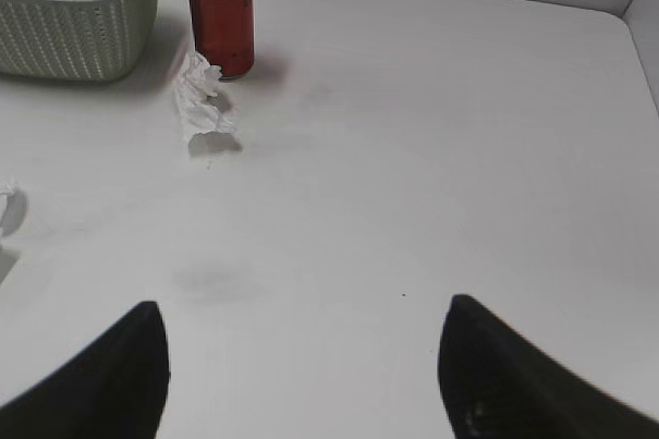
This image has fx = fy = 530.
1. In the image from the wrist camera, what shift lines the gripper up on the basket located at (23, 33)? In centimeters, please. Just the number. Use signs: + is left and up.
[+21.9, +3.9]
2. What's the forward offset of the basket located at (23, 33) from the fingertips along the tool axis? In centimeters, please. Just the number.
36.2
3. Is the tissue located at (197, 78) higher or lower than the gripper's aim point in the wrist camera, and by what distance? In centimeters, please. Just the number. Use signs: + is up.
+0.1
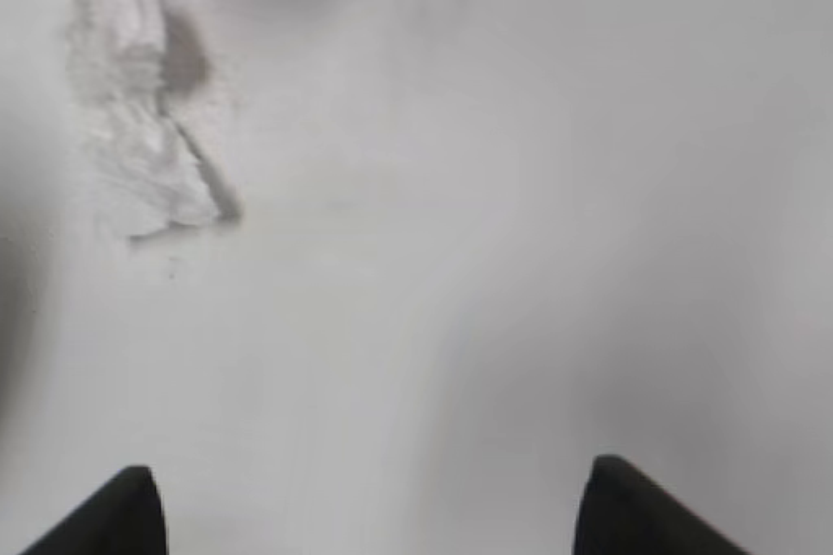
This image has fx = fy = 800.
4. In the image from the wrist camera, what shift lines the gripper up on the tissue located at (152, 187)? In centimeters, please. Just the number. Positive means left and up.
[+7.4, +1.2]
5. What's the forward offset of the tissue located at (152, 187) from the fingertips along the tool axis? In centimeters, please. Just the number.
18.3
